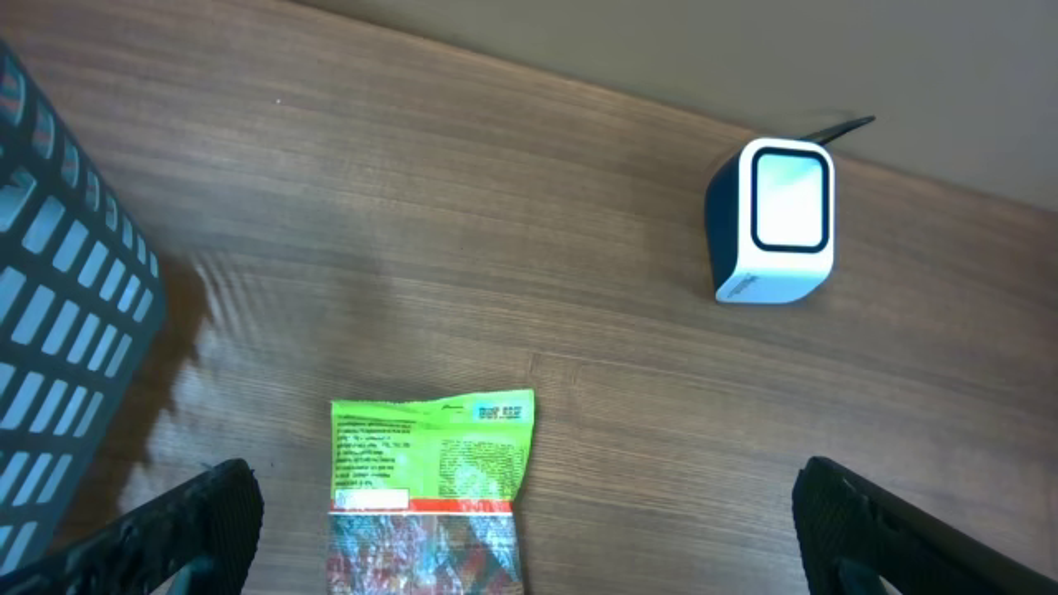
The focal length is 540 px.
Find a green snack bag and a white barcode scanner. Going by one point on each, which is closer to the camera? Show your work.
Green snack bag: at (432, 455), depth ≈ 36.3 cm
White barcode scanner: at (769, 195), depth ≈ 42.8 cm
Depths: 36.3 < 42.8
Closer: green snack bag
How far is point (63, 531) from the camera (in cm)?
33.1
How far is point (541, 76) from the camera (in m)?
0.524
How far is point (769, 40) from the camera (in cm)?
45.3
